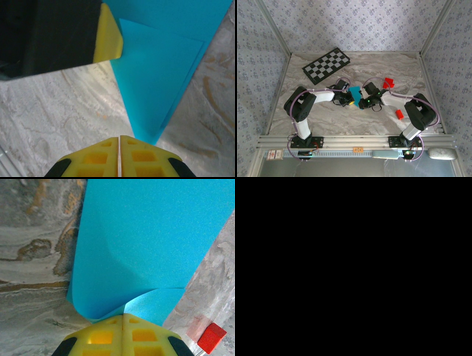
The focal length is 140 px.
How much should the hand move in the plane at right angles to the fingers to point right at the paper near (146, 245) in inches? No need to be exact. Positive means right and up. (0, 2)
